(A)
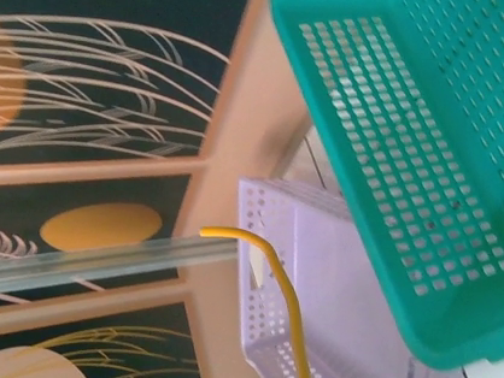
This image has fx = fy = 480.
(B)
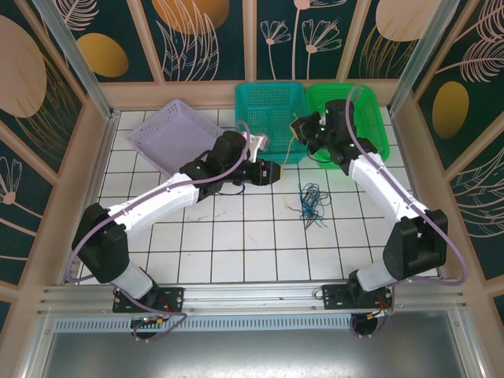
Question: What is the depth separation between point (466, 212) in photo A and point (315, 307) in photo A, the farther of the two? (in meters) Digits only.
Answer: 0.280

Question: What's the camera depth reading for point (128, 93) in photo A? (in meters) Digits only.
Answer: 0.529

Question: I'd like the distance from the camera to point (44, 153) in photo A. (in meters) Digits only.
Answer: 0.578

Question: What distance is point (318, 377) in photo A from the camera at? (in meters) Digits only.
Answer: 0.574

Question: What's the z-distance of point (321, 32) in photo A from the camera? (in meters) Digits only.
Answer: 0.413

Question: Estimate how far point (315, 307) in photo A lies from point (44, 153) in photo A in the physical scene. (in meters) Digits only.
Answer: 0.378

